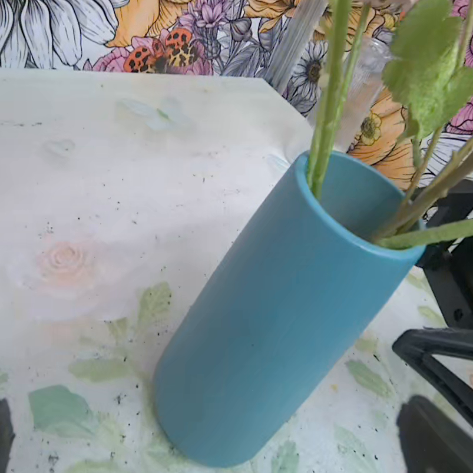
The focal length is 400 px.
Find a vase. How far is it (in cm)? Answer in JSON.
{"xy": [281, 308], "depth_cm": 19.2}
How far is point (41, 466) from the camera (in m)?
0.253
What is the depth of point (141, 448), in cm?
28.1
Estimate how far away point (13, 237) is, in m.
0.364
